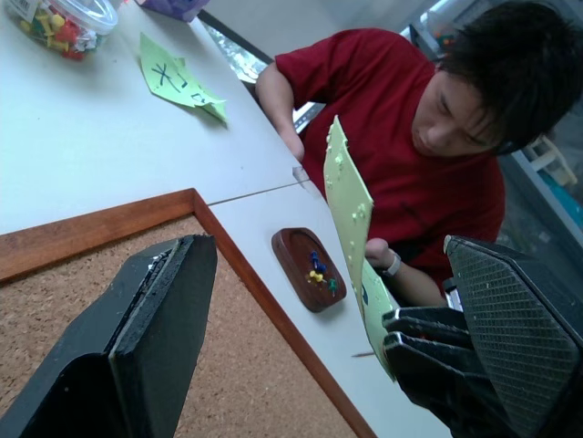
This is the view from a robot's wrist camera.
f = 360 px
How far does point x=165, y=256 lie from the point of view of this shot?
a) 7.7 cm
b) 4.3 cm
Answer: a
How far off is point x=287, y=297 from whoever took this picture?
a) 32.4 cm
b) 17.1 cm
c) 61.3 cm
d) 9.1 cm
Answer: a
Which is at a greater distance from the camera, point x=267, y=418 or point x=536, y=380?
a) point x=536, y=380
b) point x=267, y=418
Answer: b
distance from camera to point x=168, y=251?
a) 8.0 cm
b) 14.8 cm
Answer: a
